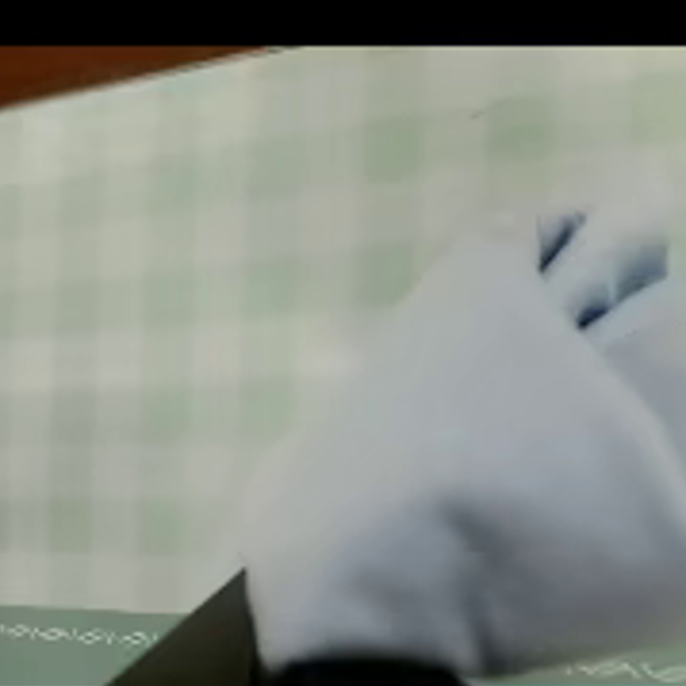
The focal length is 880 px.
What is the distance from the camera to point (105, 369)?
616 millimetres

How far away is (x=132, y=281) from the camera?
61.0 centimetres

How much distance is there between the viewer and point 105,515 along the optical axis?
60.5cm

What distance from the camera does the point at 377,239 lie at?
551 millimetres

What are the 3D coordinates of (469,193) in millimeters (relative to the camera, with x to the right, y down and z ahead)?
(73, -87, 531)

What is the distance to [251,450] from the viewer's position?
57.3 centimetres

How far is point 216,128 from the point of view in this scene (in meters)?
0.59

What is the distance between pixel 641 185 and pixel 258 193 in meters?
0.23

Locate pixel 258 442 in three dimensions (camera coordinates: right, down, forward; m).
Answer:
(-0.055, 0.065, 0.572)

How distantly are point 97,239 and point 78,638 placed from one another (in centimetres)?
28.4

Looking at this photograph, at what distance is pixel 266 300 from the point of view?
576 millimetres

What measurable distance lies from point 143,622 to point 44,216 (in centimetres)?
30.3

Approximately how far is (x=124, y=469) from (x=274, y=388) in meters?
0.13

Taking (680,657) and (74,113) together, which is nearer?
(680,657)

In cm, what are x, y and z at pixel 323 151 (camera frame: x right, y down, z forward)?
(-1.3, -12.0, 56.5)

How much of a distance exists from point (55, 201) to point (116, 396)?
0.15 meters

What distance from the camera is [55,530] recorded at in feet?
2.02

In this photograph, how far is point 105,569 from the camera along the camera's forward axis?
0.60m

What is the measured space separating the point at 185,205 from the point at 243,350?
108 millimetres
